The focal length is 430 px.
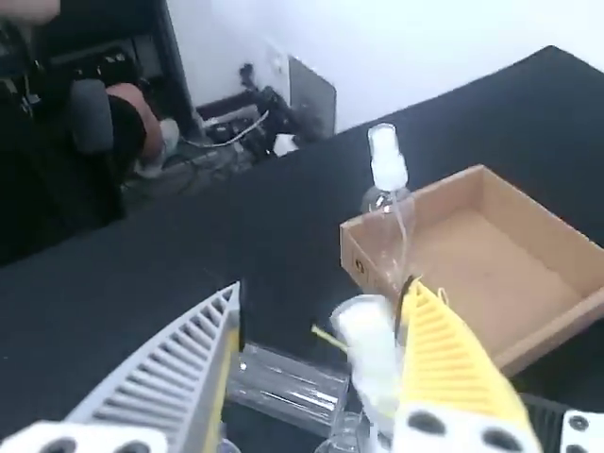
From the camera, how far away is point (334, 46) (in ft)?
3.792

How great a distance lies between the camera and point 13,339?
363 mm

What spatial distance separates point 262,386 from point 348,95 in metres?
1.023

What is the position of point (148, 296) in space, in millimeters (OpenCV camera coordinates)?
(-125, 67, 378)

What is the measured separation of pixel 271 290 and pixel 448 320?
275 mm

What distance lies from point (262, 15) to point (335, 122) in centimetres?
45.8

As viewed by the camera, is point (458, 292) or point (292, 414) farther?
point (458, 292)

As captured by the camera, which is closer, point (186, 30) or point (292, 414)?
point (292, 414)

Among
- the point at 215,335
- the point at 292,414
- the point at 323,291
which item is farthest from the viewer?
the point at 323,291

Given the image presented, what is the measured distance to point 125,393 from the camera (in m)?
0.083

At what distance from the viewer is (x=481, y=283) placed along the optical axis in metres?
0.374

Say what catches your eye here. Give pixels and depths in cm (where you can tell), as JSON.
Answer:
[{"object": "box floor", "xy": [490, 254], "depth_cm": 39.3}, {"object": "corner bottle", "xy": [388, 212]}]

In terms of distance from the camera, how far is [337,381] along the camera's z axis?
0.955ft

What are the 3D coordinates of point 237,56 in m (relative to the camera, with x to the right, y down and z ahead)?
(-0.205, -0.639, 1.667)

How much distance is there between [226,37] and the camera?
161.1 centimetres

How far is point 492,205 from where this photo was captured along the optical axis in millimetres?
407

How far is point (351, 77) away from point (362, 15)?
6.70 inches

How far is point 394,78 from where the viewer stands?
1004 mm
